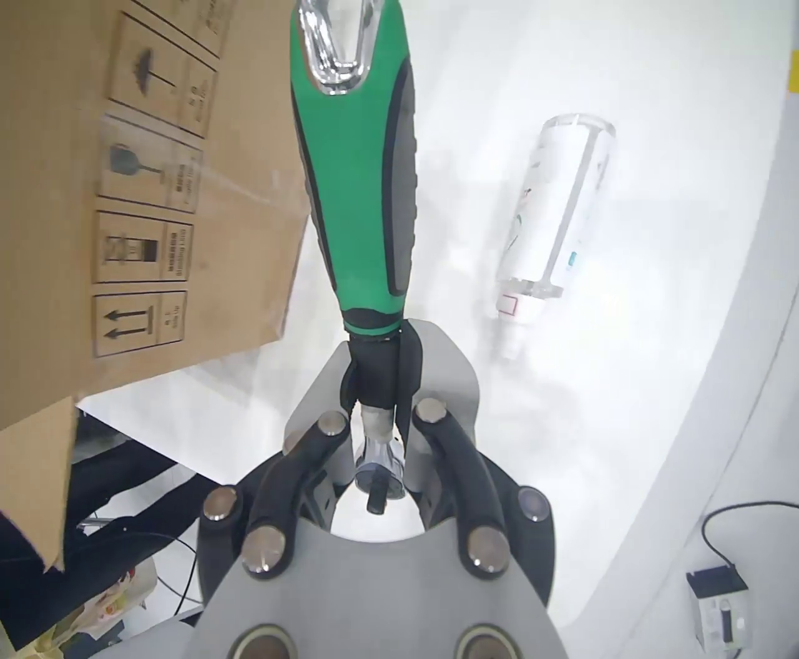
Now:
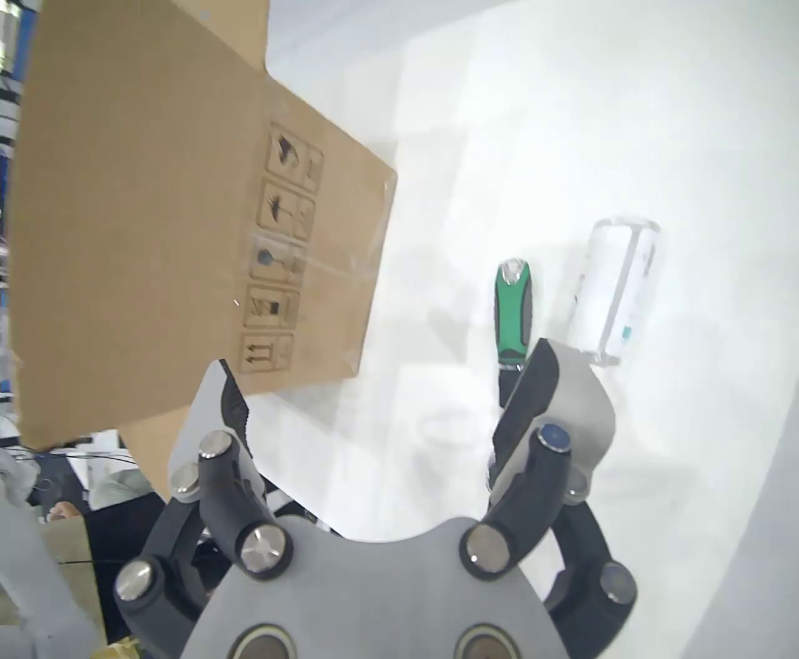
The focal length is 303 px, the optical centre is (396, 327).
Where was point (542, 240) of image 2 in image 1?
[481, 148]
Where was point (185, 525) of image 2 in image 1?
on the gripper
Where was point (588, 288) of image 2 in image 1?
[535, 204]
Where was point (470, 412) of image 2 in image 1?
hidden
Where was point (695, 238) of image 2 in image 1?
[648, 152]
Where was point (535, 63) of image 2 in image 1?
out of view
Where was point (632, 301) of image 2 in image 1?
[583, 220]
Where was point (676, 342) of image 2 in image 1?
[617, 269]
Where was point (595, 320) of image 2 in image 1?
[542, 243]
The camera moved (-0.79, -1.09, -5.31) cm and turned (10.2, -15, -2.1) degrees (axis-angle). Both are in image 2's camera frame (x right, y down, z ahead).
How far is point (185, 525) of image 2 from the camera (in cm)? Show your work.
Same point in image 1: it moves with the camera, so can't triangulate
Depth by eye ≈ 7.3 cm
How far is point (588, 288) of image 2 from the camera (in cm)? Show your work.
Same point in image 1: (535, 204)
Lens distortion: small
With the camera's turn undone = (535, 204) rotated by (-10.2, 15, 2.1) degrees = (639, 255)
Disparity in x = 639 - 588 = 51 px
Pixels from centre = 639 - 396 = 243 px
Depth = (focal length × move right - pixels from centre × move ahead) / disparity = (303 × (-0.79) - 243 × (-5.31)) / 51 = (-239.37 - (-1290.33)) / 51 = 1050.96 / 51 = 20.6 cm
